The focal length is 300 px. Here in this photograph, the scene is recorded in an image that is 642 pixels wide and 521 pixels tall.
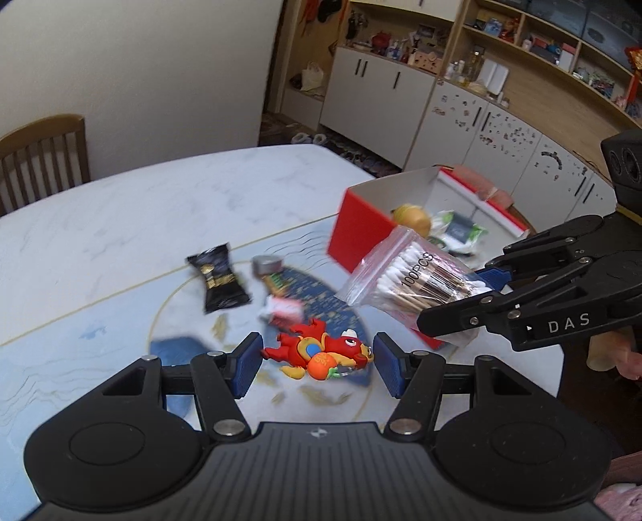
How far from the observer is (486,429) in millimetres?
53

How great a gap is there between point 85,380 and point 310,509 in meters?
0.315

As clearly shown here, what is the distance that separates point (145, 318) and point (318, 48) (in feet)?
10.272

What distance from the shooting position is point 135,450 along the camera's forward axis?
0.149ft

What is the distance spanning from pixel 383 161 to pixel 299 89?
4.102ft

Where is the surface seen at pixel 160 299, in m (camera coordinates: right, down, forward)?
(-0.188, 0.040, 0.324)

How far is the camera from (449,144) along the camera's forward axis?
186.7 centimetres

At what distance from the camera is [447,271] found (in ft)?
0.623

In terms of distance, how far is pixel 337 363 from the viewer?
0.477ft

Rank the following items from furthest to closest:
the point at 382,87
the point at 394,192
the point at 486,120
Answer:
the point at 382,87 > the point at 486,120 > the point at 394,192

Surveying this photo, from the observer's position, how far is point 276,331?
1.087ft

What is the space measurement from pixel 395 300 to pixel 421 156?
86.70 inches

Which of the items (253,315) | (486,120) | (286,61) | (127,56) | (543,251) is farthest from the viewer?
(286,61)

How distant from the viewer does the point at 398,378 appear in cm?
10.0

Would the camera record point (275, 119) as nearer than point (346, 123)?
No

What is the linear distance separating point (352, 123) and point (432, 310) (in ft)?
8.571

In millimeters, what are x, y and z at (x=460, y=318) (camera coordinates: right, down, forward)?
(77, 28, 149)

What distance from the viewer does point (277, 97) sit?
291.8cm

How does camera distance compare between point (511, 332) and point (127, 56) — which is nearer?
point (511, 332)

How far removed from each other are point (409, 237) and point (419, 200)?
0.393 m

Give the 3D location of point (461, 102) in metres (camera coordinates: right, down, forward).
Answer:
(0.980, -1.128, 1.664)

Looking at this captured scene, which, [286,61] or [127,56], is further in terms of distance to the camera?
[286,61]

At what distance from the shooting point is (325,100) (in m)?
2.529
